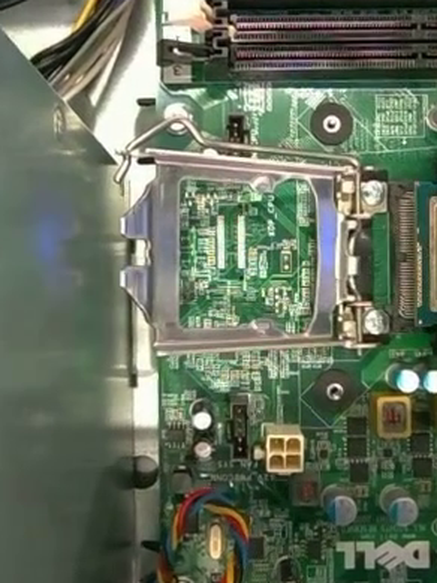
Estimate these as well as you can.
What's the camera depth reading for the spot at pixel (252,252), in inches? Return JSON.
{"value_in": 6.6}

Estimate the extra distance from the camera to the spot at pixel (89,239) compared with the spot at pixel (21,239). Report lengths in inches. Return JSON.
{"value_in": 1.6}

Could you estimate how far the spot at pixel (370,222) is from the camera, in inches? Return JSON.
{"value_in": 6.5}

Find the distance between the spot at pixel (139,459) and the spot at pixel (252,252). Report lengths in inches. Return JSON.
{"value_in": 2.7}

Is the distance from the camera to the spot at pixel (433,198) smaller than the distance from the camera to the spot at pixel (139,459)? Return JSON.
{"value": true}

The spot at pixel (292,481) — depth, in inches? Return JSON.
{"value_in": 6.5}

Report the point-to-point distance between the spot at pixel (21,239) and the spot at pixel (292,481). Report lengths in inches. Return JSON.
{"value_in": 4.5}

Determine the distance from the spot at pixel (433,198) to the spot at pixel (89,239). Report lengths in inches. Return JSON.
{"value_in": 3.4}

